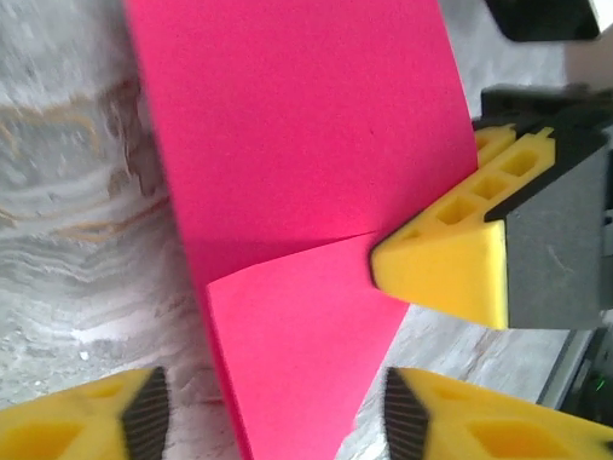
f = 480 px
[request] End effector frame, image vertical: up or down toward the paper at pixel [305, 91]?
[reply] up
[request] How far does the TCP still need to travel forward to reach the level of the paper at pixel [305, 91], in centimeters? A rough figure will do.
[reply] ~8 centimeters
